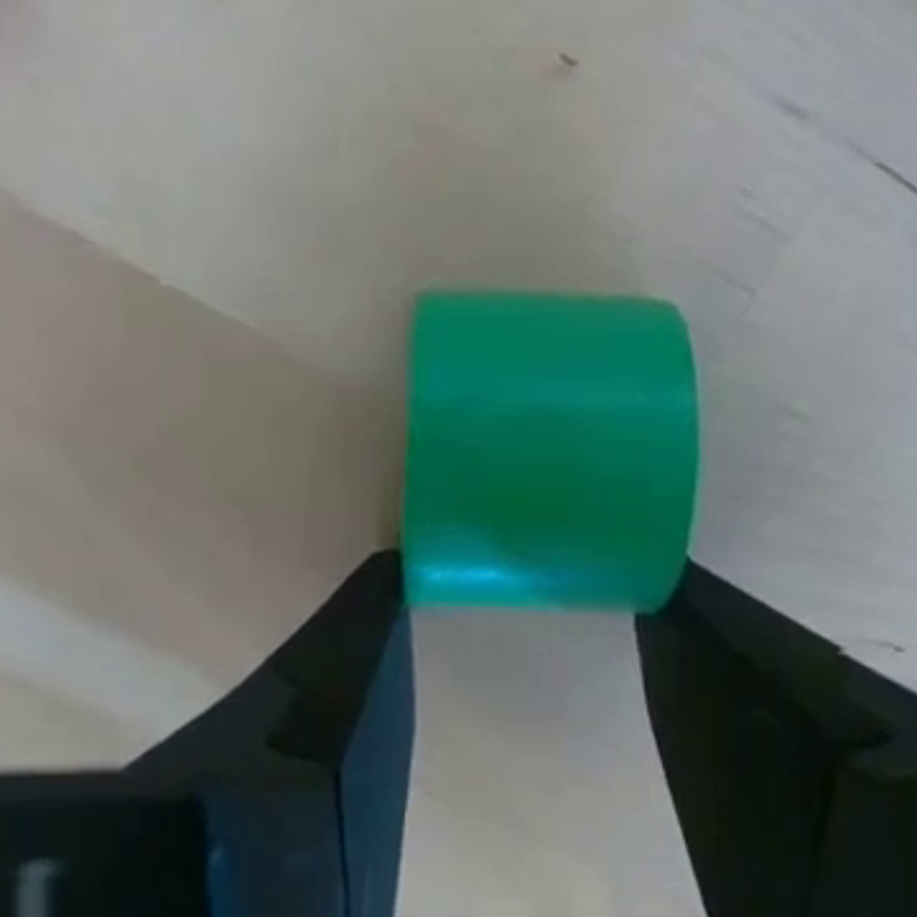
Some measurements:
You point straight at the green block seen at 548,485 after moving 0.0 inches to the right and 0.9 inches up.
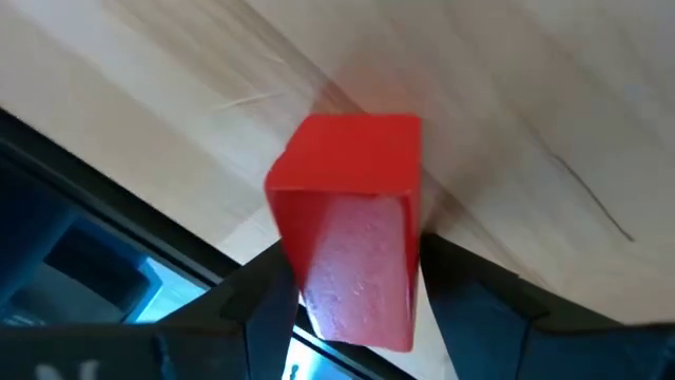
You point straight at the red block seen at 353,228 after moving 0.3 inches to the left and 0.9 inches up.
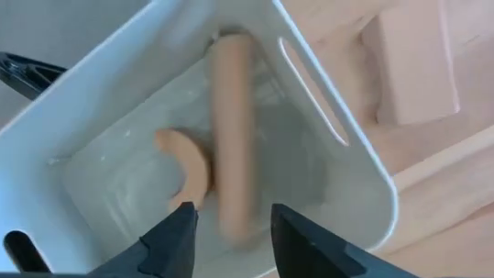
You point straight at the white bin seen at 341,220 after moving 2.4 inches to the right and 1.0 inches down.
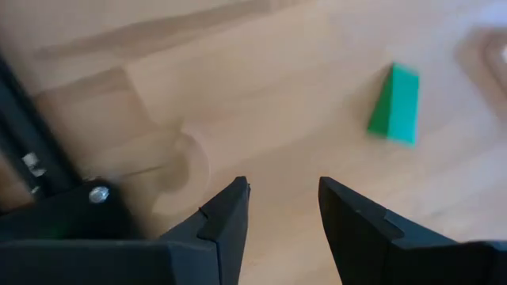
You point straight at the green wedge seen at 395,104 after moving 4.1 inches to the right and 0.6 inches up.
